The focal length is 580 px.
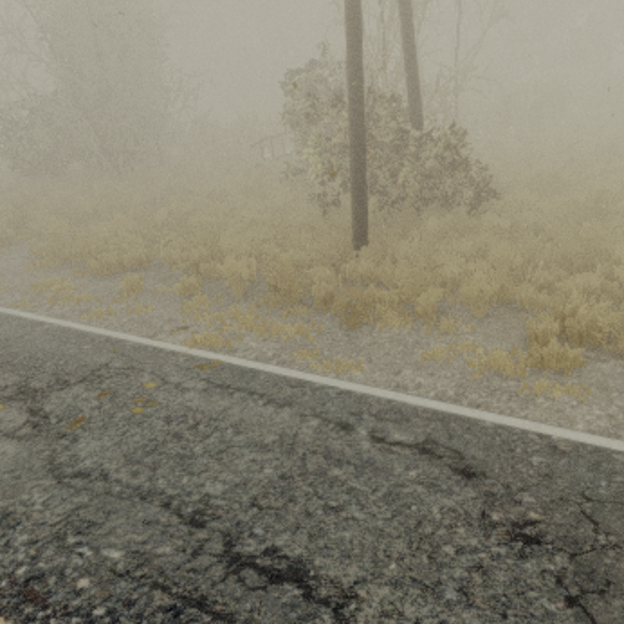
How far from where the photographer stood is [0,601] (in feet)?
12.2

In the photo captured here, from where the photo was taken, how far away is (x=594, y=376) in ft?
19.0

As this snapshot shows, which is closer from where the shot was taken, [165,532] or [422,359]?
[165,532]

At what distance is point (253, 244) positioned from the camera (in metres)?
11.5

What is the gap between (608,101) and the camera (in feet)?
88.9

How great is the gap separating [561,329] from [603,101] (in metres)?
25.2

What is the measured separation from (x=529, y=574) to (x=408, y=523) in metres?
0.89

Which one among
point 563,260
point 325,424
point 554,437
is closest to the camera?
point 554,437

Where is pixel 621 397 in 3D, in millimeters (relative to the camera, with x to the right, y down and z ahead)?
(3035, 841, 5329)

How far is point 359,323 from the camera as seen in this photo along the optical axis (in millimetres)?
7792

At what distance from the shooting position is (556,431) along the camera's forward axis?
4714 millimetres

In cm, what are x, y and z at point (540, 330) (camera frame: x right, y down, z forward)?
(261, 23, 639)

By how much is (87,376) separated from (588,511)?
5.66 m

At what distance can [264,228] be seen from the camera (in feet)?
41.5

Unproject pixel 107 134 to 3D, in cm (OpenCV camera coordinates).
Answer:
(-792, -676, 2493)

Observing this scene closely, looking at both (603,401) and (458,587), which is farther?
(603,401)

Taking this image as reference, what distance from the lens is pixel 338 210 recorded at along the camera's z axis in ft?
45.2

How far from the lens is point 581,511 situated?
146 inches

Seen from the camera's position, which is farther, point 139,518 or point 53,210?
point 53,210

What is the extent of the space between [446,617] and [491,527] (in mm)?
840

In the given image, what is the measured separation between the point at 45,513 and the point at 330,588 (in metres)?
2.48

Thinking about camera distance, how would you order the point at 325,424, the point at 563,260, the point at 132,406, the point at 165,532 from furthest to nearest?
1. the point at 563,260
2. the point at 132,406
3. the point at 325,424
4. the point at 165,532

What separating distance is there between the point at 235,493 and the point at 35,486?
5.85 feet
